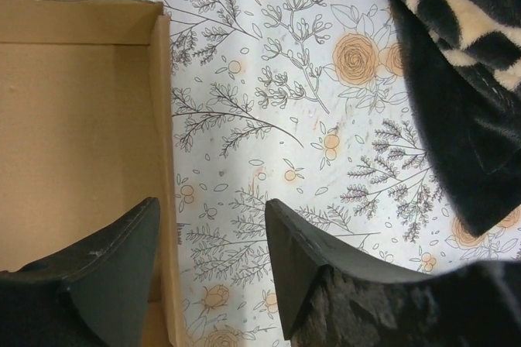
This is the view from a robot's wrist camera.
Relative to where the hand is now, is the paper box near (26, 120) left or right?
left

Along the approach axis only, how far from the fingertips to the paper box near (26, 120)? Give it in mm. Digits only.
77

